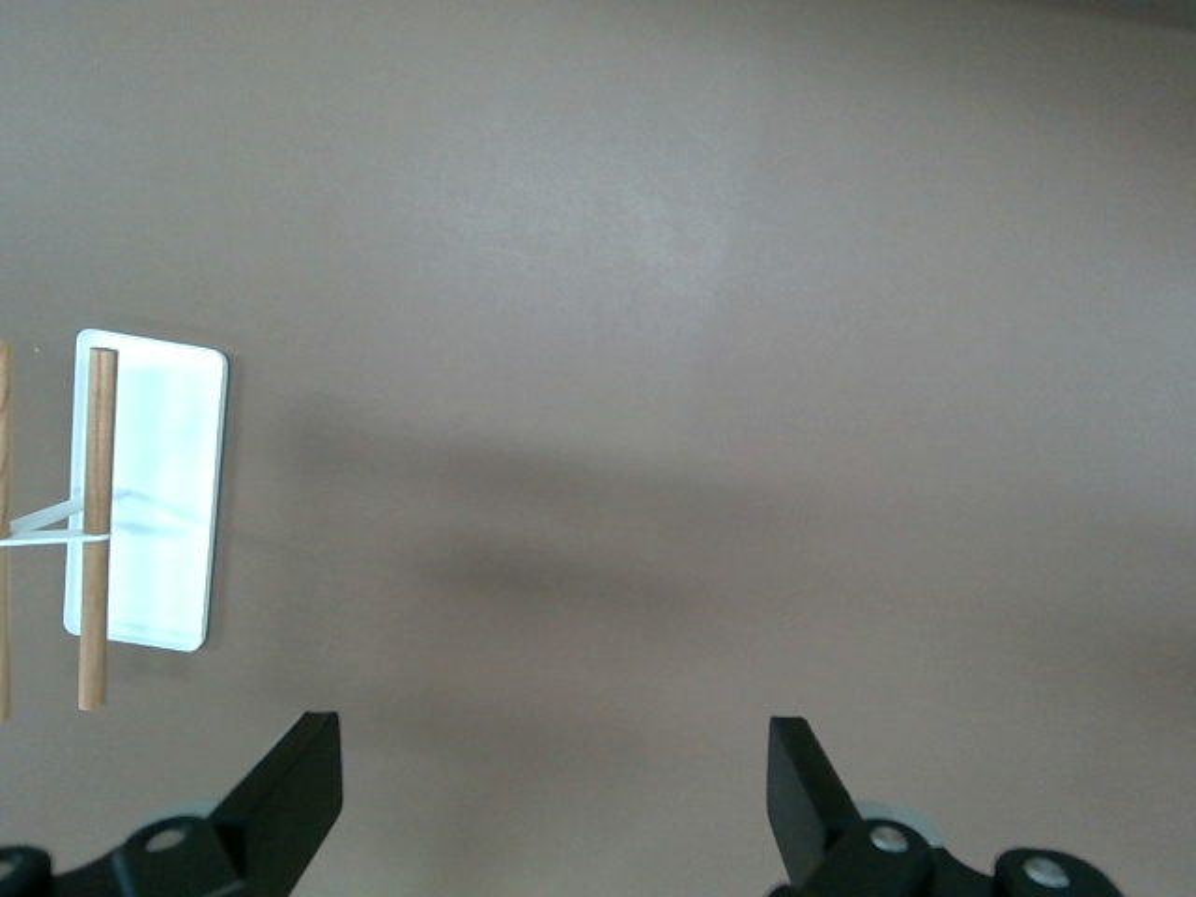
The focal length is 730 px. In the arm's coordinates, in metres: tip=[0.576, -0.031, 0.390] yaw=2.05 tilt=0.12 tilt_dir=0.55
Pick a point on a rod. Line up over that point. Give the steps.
Rod: pixel (98, 529)
Going straight down, the gripper lands at: (585, 434)
Error right in the image ≈ -0.303 m
Error up in the image ≈ -0.035 m
Image right, in the arm's axes = (cos(yaw), sin(yaw)) = (cos(2.05), sin(2.05)) = (-0.461, 0.887)
Image up, in the arm's axes = (-sin(yaw), cos(yaw)) = (-0.887, -0.461)
Move = error right × image right + error up × image up = -0.303 × (-0.461, 0.887) + (-0.035) × (-0.887, -0.461) = (0.171, -0.253) m
New position = tip + move = (0.576, -0.031) + (0.171, -0.253) = (0.747, -0.284) m
Length of the move = √(0.171² + (-0.253)²) = 0.305 m
Lined up already (within 0.02 m)? 0.305 ≥ 0.02, so no
